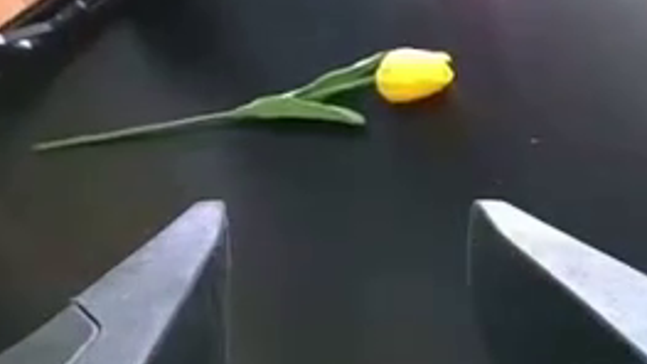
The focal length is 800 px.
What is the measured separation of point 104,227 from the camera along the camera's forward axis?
555 millimetres

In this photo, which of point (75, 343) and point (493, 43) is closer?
point (75, 343)

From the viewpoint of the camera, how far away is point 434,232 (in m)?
0.461

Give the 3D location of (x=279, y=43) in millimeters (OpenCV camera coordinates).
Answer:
(-34, -107, 603)

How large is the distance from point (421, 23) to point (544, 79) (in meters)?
0.106

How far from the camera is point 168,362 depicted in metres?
0.069

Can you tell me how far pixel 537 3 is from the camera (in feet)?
1.758

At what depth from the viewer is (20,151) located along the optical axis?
638mm

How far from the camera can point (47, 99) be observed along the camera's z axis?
0.666m

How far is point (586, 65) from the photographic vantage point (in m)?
0.491

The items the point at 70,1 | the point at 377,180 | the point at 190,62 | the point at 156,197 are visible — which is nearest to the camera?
the point at 377,180

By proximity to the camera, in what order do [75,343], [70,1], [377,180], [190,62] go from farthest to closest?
[70,1]
[190,62]
[377,180]
[75,343]

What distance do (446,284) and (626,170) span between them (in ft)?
0.379

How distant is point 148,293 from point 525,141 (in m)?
0.423

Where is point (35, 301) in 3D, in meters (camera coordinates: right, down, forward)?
(-0.194, 0.079, 0.538)

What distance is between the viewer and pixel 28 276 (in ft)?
1.814

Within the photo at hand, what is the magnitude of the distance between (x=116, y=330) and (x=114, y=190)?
52.2 cm

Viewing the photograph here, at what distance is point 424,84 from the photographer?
1.685ft

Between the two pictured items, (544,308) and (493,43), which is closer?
(544,308)

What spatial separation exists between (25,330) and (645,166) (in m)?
0.393

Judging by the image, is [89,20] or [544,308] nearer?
[544,308]

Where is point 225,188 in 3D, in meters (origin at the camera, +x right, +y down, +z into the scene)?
(-0.066, 0.003, 0.536)

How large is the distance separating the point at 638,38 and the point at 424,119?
13.9 cm
